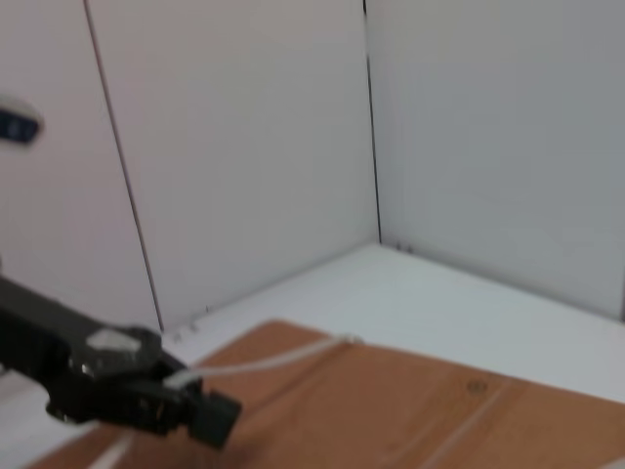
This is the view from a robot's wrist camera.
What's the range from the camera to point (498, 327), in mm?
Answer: 747
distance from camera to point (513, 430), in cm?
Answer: 54.0
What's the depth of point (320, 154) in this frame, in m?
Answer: 0.939
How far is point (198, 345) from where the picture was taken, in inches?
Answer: 31.3
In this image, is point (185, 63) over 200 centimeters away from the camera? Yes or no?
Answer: no
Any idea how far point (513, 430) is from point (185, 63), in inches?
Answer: 22.5
